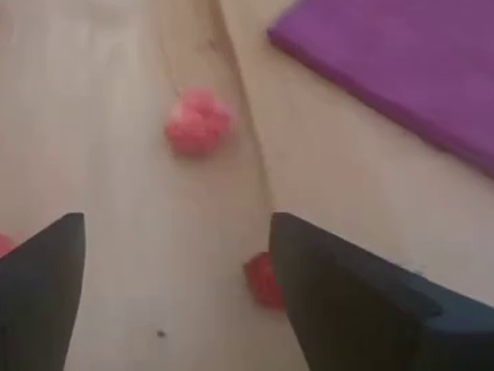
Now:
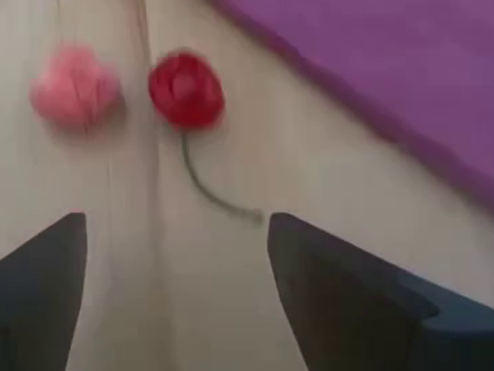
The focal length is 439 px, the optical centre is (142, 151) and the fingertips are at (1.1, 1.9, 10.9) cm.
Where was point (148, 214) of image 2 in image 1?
[257, 220]
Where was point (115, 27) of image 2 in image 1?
[217, 75]
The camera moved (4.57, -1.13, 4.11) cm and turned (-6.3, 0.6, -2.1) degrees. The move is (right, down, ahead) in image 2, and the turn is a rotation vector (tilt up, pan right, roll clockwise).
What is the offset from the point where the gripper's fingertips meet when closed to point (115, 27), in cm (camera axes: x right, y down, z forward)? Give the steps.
Same point in image 1: (217, 75)
Lens distortion: small
Without the rotation = (217, 75) rotated by (6.3, -0.6, 2.1) degrees = (218, 27)
Disparity in x = 218 - 115 = 103 px
Pixels from centre = 218 - 142 = 76 px
Depth = (focal length * move right - pixels from centre * move ahead) / disparity = (439 * 4.57 - 76 * 4.11) / 103 = (2006.23 - 312.36) / 103 = 1693.87 / 103 = 16.4 cm
Right of the camera = (x - centre x) * depth / focal length = (115 - 142) * 16.4 / 439 = -1.0 cm
Down from the camera = (y - centre y) * depth / focal length = (27 - 151) * 16.4 / 439 = -4.6 cm
From the fingertips = (right, down, depth) - fingertips = (-1.0, -4.6, 16.4) - (1.1, 1.9, 10.9) = (-2.1, -6.5, 5.5) cm
If I closed now, would that point be between the fingertips? no
